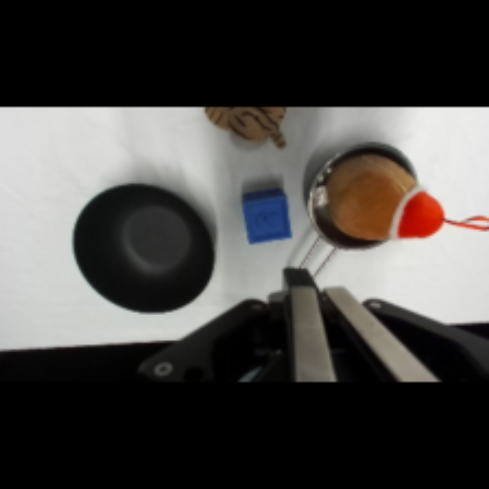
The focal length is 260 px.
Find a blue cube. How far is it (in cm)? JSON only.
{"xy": [267, 215], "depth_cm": 33.2}
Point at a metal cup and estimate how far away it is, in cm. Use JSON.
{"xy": [321, 210], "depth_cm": 36.0}
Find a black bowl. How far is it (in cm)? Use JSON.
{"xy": [142, 247], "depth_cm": 39.4}
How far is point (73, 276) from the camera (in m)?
0.412
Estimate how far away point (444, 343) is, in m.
0.089
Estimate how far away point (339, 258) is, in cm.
41.0
